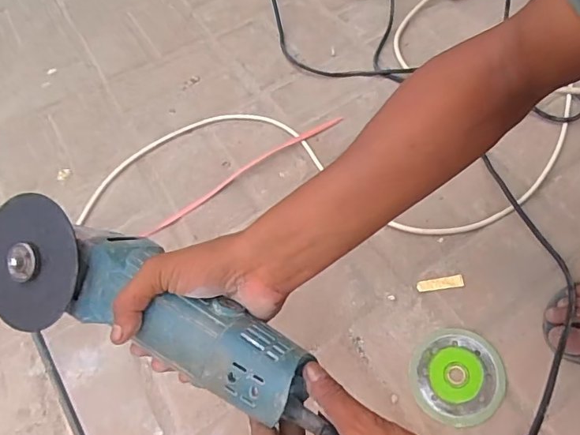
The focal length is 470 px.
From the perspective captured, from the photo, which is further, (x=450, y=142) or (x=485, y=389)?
(x=485, y=389)

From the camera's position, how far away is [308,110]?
0.78 metres

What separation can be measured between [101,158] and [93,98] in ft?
0.58

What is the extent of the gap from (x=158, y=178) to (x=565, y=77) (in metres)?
0.61

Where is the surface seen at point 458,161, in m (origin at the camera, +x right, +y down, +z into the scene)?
(0.132, -0.044, 0.353)

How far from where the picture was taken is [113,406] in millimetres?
585

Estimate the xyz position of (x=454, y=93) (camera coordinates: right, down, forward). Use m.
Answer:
(0.123, -0.092, 0.334)

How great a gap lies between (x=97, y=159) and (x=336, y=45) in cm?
45.1

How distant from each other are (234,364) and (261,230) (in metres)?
0.09

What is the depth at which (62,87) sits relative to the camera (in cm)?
97.0

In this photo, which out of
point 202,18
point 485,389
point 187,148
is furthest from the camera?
point 202,18

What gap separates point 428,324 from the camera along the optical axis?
548mm

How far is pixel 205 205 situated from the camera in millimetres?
714

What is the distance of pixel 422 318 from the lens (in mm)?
553

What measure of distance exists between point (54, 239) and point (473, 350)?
0.43 metres

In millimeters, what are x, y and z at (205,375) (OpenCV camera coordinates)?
(-55, 108, 340)

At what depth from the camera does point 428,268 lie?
589 mm

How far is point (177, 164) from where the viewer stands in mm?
778

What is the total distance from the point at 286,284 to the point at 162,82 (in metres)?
0.67

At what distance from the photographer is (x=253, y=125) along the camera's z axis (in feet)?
2.59

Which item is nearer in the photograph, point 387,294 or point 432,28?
point 387,294

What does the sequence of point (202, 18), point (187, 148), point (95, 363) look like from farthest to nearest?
point (202, 18), point (187, 148), point (95, 363)

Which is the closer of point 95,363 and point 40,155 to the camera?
point 95,363
